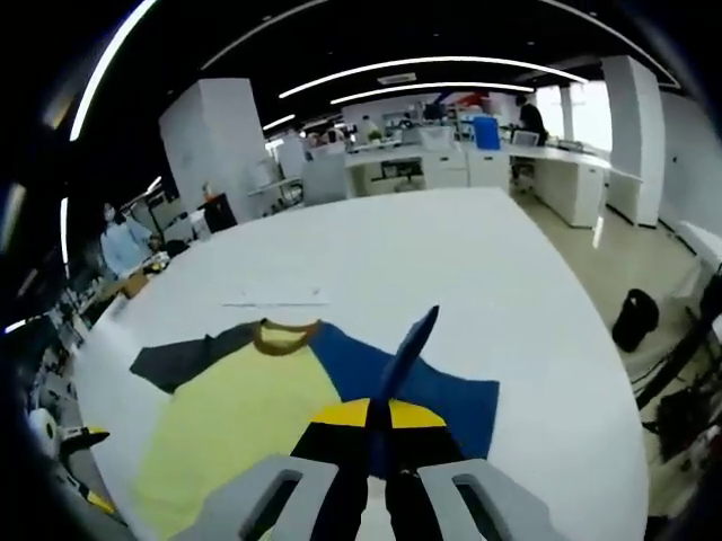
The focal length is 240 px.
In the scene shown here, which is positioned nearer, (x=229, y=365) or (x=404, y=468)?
(x=404, y=468)

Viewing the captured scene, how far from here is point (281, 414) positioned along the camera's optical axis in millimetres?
247

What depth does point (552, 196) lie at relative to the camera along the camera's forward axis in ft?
6.775

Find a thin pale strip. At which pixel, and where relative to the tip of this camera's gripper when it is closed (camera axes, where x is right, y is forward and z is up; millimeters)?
(274, 300), offset (-210, 324, 33)

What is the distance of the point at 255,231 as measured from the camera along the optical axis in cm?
89.5

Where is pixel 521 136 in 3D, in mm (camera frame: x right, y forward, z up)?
(1982, 2260, 2047)

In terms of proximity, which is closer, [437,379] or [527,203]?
[437,379]

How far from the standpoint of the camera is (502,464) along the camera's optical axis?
0.156 m

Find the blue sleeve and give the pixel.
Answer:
(406, 372)

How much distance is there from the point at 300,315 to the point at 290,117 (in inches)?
261.98

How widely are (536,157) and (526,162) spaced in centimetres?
120.0

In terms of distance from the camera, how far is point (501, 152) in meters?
1.661

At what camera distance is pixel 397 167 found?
4008 mm

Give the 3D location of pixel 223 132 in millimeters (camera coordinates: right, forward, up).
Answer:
(-1785, 1973, 1878)

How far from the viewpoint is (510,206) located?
1.956 ft

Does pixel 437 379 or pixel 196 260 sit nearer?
pixel 437 379

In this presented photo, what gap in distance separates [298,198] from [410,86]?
4700 mm

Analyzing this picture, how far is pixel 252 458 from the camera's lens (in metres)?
0.201

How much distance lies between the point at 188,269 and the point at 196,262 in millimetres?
58
